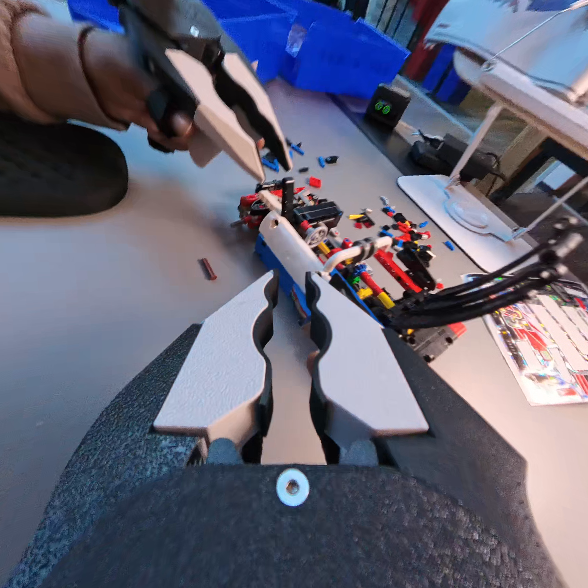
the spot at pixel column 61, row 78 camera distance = 9.0in
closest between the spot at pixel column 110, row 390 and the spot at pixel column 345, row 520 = the spot at pixel column 345, row 520
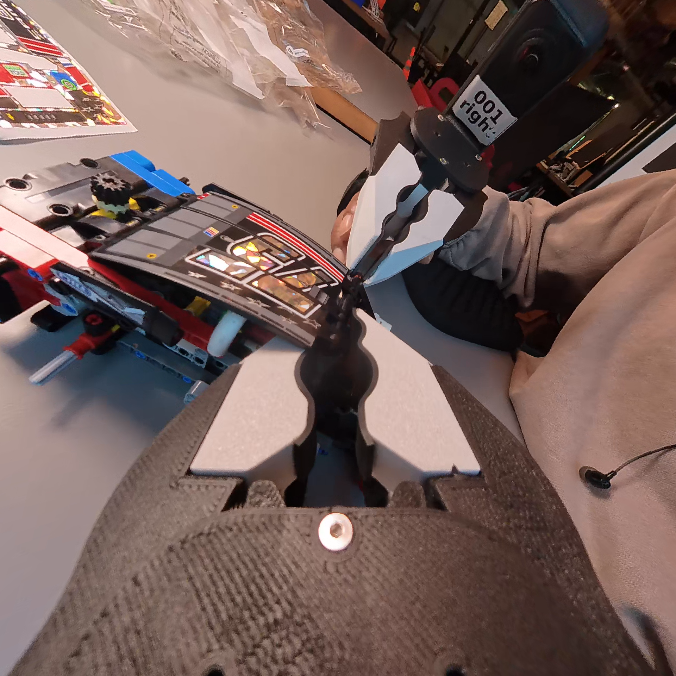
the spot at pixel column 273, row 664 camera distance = 1.5in
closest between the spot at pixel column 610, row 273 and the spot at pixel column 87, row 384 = the spot at pixel column 87, row 384
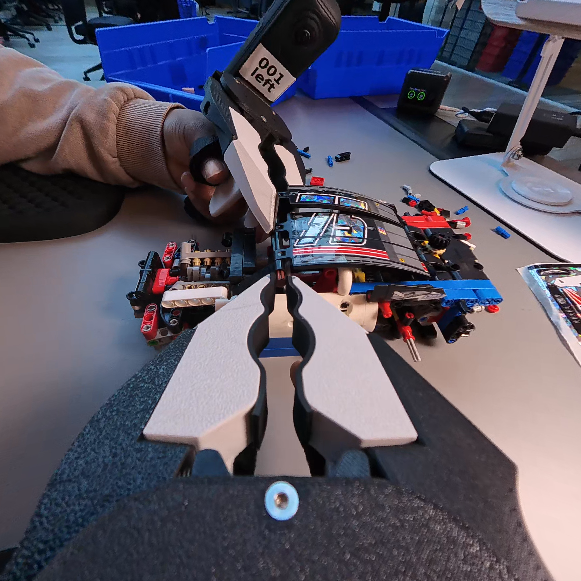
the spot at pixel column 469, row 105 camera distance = 116.2in
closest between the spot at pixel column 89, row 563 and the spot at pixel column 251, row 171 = the spot at pixel column 89, row 563
